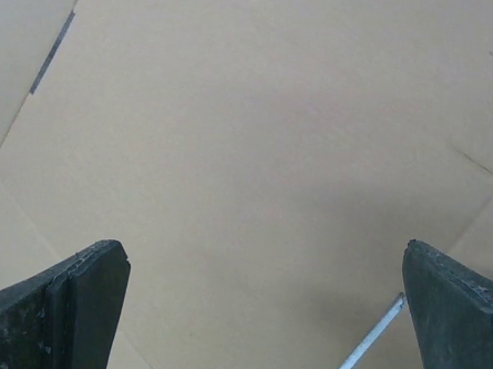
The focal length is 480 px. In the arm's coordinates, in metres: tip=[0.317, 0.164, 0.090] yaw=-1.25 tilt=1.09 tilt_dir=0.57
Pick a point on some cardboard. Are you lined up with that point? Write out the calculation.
Cardboard: pixel (295, 98)
Spot straight below the gripper: (342, 255)
Gap right in the picture ≈ -0.020 m
Gap up in the picture ≈ 0.077 m
Picture right, in the arm's axes = (cos(yaw), sin(yaw)) = (cos(-1.25), sin(-1.25)) = (0.315, -0.949)
Picture up, in the arm's axes = (-sin(yaw), cos(yaw)) = (0.949, 0.315)
Move = gap right * picture right + gap up * picture up = -0.020 * (0.315, -0.949) + 0.077 * (0.949, 0.315) = (0.067, 0.043) m
New position = tip + move = (0.317, 0.164) + (0.067, 0.043) = (0.384, 0.207) m
Distance to move = sqrt(0.067^2 + 0.043^2) = 0.080 m
Lined up (within 0.02 m)? 0.080 >= 0.02, so no
